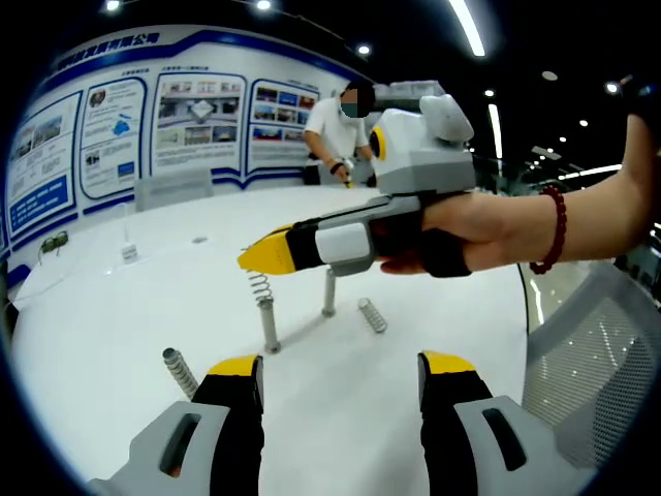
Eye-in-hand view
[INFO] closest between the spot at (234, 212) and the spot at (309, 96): the spot at (234, 212)
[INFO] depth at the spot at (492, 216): 0.12 m
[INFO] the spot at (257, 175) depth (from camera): 2.20 m
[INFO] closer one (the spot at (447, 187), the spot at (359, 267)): the spot at (447, 187)
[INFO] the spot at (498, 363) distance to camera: 0.17 m
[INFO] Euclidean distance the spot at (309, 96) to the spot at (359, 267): 2.88 m
